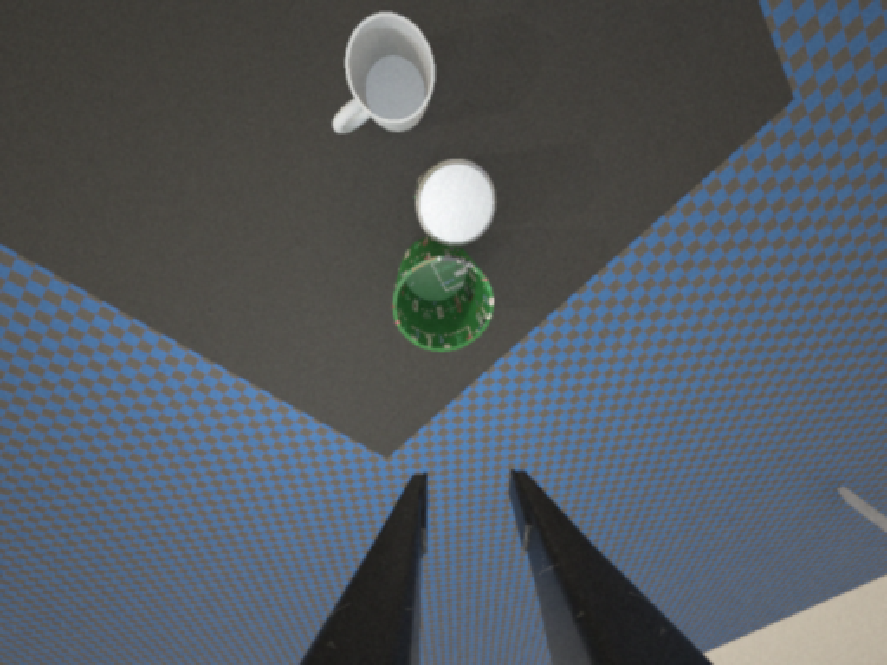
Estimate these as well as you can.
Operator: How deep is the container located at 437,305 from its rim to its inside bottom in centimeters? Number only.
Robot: 13
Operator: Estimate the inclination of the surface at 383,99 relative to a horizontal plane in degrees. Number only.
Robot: 0
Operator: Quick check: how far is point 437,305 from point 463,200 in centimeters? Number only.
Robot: 17
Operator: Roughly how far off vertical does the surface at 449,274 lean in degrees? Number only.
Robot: 90
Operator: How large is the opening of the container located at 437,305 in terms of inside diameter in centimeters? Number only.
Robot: 9
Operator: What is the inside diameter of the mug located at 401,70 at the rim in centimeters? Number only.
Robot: 7
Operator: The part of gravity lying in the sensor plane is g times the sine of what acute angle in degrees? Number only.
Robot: 28
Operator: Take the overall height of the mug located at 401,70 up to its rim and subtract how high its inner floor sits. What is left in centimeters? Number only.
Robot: 9
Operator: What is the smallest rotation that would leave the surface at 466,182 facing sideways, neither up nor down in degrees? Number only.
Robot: 90
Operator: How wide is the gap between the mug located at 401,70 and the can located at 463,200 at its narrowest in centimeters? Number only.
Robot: 4
